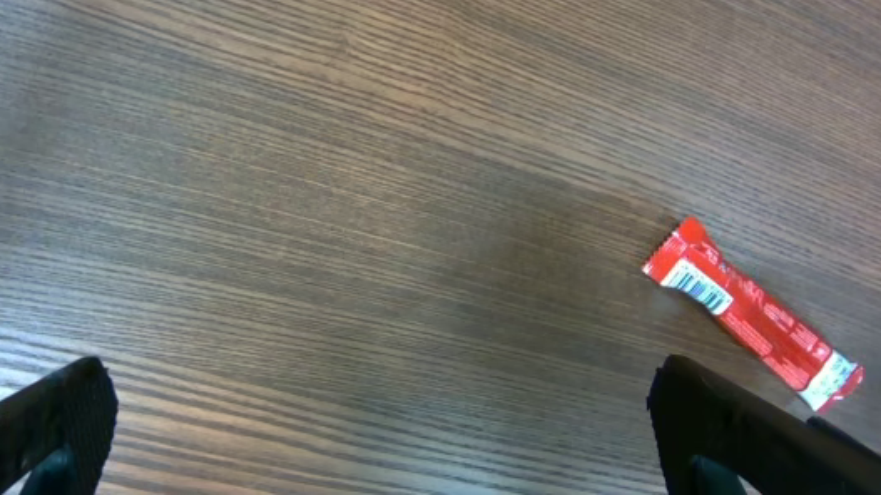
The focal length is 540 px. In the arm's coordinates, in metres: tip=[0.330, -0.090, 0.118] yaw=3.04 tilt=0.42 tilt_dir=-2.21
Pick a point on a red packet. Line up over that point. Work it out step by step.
Red packet: at (687, 266)
Going straight down, the gripper lands at: (311, 245)
Error right in the picture ~ 0.181 m
Error up in the picture ~ -0.017 m
Picture right, in the arm's axes = (cos(yaw), sin(yaw)) = (cos(3.04), sin(3.04)) = (-0.995, 0.101)
Picture up, in the arm's axes = (-sin(yaw), cos(yaw)) = (-0.101, -0.995)
Move = error right * picture right + error up * picture up = 0.181 * (-0.995, 0.101) + (-0.017) * (-0.101, -0.995) = (-0.178, 0.035) m
Goal = tip + move = (0.330, -0.090) + (-0.178, 0.035) = (0.152, -0.055) m
Distance to move = sqrt((-0.178)**2 + 0.035**2) = 0.181 m
Lined up to begin with (within 0.02 m)? 0.181 >= 0.02, so no
